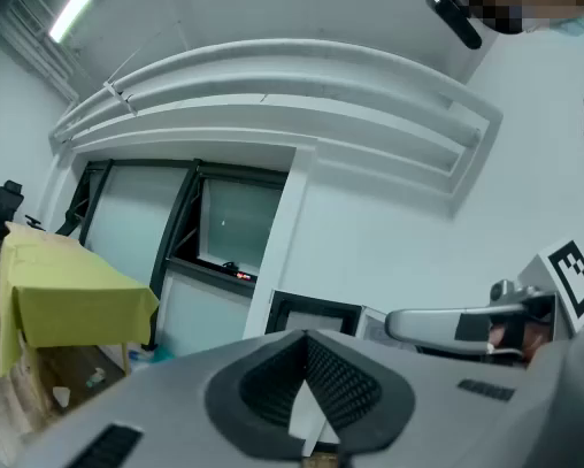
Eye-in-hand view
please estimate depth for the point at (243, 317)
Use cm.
~103.5 centimetres.
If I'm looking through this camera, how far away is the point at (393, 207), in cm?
~85.1 centimetres.
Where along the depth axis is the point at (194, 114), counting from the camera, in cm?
~96.4 centimetres.
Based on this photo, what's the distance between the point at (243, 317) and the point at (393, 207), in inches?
~44.2 inches.
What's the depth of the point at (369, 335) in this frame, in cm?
~56.8 centimetres.
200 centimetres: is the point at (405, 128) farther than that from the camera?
Nope.
